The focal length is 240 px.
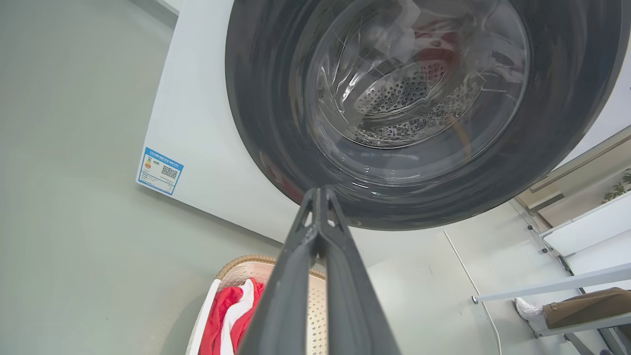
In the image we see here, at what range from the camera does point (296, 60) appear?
0.30m

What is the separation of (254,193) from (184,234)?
192 mm

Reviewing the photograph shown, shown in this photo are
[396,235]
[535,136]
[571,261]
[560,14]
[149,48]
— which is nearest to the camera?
[560,14]

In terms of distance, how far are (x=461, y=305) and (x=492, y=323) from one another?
269mm

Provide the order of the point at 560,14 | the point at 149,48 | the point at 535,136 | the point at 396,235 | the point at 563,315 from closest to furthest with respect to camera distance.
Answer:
the point at 560,14 < the point at 535,136 < the point at 396,235 < the point at 149,48 < the point at 563,315

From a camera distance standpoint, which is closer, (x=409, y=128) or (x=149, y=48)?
(x=409, y=128)

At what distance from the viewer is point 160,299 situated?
16.94 inches

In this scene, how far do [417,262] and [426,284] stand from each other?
0.322ft

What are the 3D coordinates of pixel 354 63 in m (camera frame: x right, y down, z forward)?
(0.055, -0.182, 0.345)

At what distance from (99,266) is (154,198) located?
0.556 ft

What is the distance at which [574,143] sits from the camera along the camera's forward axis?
1.055 feet

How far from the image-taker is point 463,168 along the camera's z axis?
0.41 meters

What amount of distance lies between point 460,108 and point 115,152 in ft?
2.31

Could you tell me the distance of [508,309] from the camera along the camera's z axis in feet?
4.56

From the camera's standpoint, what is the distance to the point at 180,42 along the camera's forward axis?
0.30 metres

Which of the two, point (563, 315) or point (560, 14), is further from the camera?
point (563, 315)

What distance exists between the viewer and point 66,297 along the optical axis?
1.149ft

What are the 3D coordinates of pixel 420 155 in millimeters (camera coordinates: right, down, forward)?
(190, -62, 435)

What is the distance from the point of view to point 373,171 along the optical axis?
0.44 metres

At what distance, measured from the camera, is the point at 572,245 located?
289.8cm

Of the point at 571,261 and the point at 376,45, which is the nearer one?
the point at 376,45

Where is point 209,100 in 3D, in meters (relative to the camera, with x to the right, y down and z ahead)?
(-0.160, -0.133, 0.356)

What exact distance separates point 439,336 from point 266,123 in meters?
1.00
